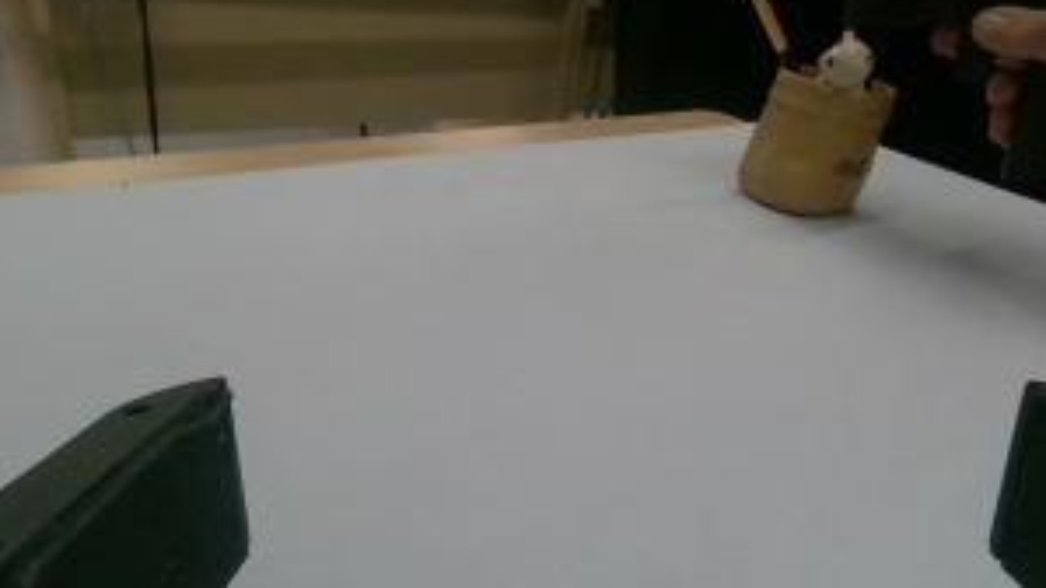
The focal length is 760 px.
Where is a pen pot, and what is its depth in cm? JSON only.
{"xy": [813, 141], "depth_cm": 45.1}
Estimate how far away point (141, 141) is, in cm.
142.6
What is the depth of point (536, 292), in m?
0.34
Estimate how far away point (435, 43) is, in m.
1.69
